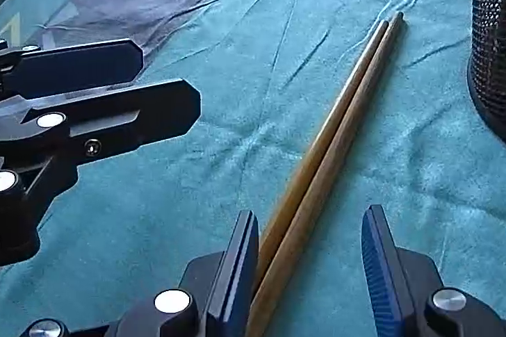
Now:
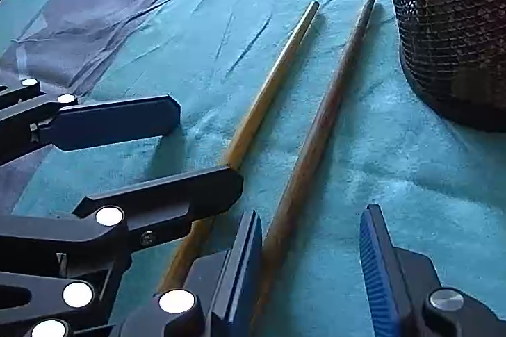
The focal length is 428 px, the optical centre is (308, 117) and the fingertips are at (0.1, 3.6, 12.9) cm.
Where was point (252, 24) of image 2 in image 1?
[310, 35]
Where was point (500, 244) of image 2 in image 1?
out of view
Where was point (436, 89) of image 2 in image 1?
out of view
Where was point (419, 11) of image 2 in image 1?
[500, 40]
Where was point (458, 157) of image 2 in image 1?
out of view
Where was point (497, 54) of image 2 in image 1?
out of view
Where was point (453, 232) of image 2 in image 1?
out of view
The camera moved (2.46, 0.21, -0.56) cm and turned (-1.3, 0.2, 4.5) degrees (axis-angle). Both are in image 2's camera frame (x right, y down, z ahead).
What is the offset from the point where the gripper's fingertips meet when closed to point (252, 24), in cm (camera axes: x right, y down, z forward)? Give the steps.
Match in image 1: (310, 35)
Lens distortion: small
Without the rotation = (310, 35) rotated by (1.3, -0.2, -4.5) degrees = (302, 25)
Parallax in x = 302 − 252 = 50 px
Pixels from centre = 302 − 308 = -6 px
Depth = (focal length × move right − pixels from centre × move ahead) / parallax = (428 × 2.46 − (-6) × (-0.56)) / 50 = (1052.88 − 3.36) / 50 = 1049.52 / 50 = 21.0 cm
Right of the camera = (x − centre x) × depth / focal length = (252 − 308) × 21.0 / 428 = -2.7 cm
Down from the camera = (y − centre y) × depth / focal length = (24 − 117) × 21.0 / 428 = -4.6 cm
Offset = (right, down, depth) − fingertips = (-2.7, -4.6, 21.0) − (0.1, 3.6, 12.9) = (-2.8, -8.2, 8.1) cm
Is that point where the fingertips would close? no
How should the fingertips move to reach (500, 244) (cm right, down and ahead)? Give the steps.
Match in image 1: out of view, so can't triangulate
Estimated depth ≈ 11.3 cm
Right of the camera ≈ 5.6 cm
Down from the camera ≈ 3.8 cm
Offset = (right, down, depth) − fingertips = (5.6, 3.8, 11.3) − (0.1, 3.6, 12.9) = (5.5, 0.2, -1.6) cm
Is that point where the fingertips would close? no
